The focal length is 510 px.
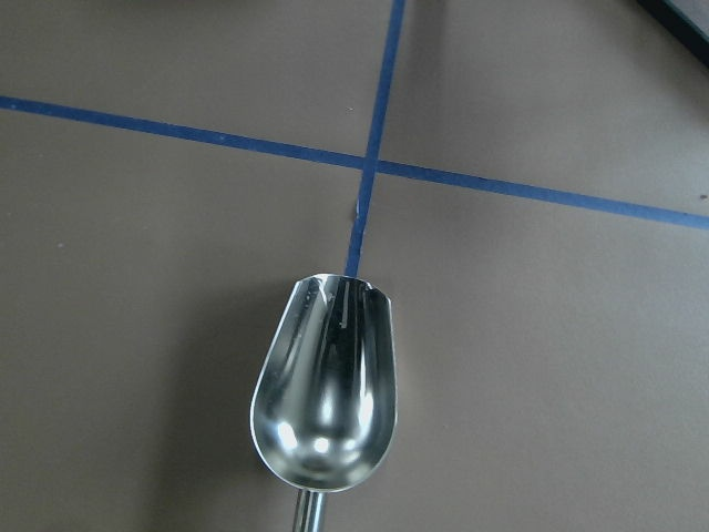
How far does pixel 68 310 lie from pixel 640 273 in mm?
445

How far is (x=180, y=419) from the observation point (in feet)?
1.269

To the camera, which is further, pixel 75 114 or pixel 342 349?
pixel 75 114

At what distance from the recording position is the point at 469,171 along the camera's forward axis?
0.406 m

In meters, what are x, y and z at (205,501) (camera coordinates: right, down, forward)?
(-0.112, 0.176, 0.381)

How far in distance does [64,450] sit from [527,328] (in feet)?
1.190

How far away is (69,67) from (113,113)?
54 mm

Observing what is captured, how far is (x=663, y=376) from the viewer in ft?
1.282

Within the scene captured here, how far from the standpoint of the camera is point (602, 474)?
384 millimetres

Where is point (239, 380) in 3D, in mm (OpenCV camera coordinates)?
(-88, 88, 390)

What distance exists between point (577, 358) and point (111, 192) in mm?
385

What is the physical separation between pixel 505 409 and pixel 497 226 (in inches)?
5.52

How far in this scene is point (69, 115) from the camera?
40.9cm

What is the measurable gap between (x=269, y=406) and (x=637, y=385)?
0.908ft

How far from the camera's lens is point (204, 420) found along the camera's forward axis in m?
0.387

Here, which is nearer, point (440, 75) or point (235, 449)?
point (235, 449)

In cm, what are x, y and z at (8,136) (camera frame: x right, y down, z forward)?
(-27.8, -10.2, 40.8)

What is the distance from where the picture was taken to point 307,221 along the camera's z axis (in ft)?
1.318

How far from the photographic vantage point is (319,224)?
0.401 meters

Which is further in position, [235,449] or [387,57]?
[387,57]

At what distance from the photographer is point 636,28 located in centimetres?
41.7
